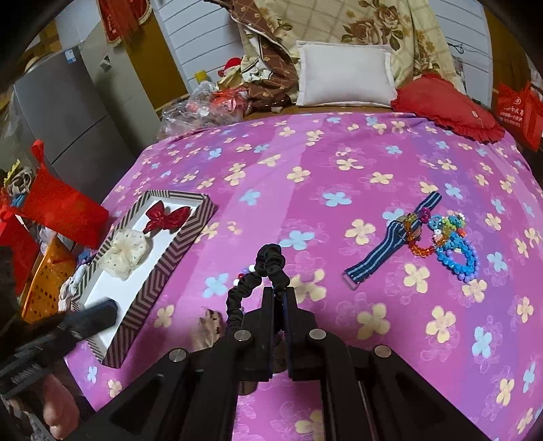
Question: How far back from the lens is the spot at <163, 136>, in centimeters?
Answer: About 83.7 cm from the camera.

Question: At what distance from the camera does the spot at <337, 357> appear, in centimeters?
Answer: I'd say 6.5 cm.

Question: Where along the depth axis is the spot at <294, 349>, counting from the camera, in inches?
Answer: Depth: 2.9 in.

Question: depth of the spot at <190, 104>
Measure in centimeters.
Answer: It's about 80.2 cm away.

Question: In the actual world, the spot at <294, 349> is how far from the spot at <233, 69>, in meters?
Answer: They're about 1.123 m apart.

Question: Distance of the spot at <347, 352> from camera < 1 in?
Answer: No.

